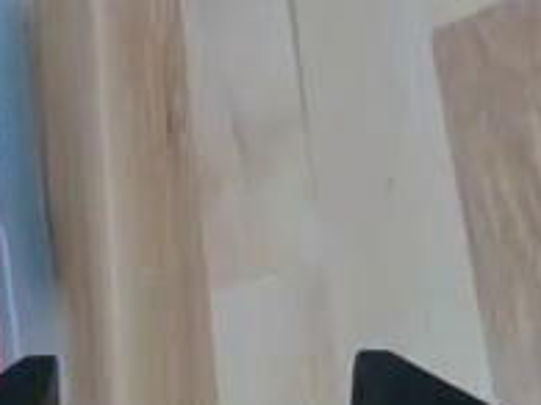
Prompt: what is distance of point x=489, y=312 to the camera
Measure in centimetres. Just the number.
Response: 23.9

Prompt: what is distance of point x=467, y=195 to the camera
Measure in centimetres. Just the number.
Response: 24.8

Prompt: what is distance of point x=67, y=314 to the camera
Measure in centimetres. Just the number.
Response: 33.0

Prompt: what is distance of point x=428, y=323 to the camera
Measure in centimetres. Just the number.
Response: 24.7

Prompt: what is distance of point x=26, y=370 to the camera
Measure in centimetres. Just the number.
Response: 9.7

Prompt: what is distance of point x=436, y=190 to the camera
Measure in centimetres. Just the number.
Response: 25.4

